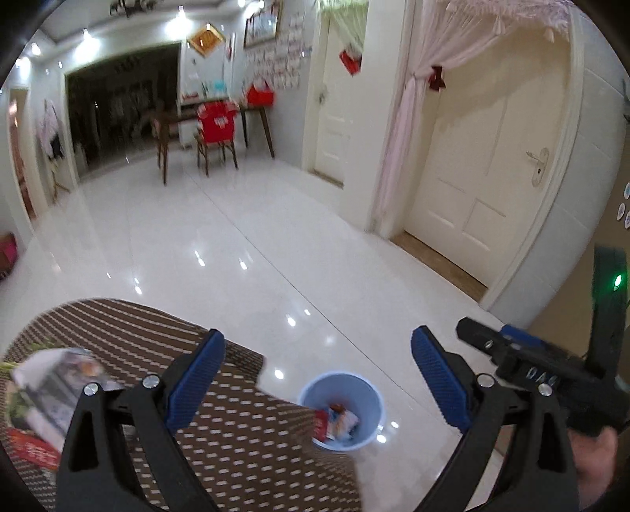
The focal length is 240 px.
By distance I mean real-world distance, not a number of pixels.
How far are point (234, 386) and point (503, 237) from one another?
5.281ft

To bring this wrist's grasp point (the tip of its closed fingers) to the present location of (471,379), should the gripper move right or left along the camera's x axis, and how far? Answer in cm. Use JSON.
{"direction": "right", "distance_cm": 6.0}

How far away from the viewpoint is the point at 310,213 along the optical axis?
185.7cm

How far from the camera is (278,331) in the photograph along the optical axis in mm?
1033

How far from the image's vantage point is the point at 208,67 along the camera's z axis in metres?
2.704

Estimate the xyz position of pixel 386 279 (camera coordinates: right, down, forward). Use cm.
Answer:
(40.3, 9.4, 136.1)

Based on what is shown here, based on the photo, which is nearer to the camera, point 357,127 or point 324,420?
point 324,420

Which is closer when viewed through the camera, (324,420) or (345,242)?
(324,420)

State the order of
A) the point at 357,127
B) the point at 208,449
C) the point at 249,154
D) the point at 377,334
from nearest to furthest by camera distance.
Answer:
1. the point at 208,449
2. the point at 377,334
3. the point at 357,127
4. the point at 249,154

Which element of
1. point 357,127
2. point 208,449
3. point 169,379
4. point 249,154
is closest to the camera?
point 169,379

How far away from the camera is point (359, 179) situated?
156.5cm

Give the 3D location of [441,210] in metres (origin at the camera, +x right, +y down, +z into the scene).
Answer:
(0.854, -0.362, 1.478)

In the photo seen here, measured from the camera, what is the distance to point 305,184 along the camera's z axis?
2317mm

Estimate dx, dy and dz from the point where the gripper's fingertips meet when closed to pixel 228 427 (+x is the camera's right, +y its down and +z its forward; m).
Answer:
(-0.076, 0.108, 0.036)

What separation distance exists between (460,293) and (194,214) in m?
1.991

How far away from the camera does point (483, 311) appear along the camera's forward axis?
3.995 ft

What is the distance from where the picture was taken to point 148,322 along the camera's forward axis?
228mm

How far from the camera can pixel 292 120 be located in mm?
2359

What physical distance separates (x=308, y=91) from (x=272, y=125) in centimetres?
80.6

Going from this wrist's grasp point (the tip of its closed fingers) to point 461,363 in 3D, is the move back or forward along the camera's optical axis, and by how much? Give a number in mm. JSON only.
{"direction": "back", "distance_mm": 49}

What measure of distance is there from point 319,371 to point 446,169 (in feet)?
4.568

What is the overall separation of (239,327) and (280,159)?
2388mm

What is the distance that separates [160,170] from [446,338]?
11.266 ft

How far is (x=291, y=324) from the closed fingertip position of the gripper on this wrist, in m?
0.977

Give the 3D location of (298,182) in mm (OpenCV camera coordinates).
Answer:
(-181, -795, 2319)

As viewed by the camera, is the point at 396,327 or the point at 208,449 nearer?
the point at 208,449

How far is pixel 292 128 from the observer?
2419 mm
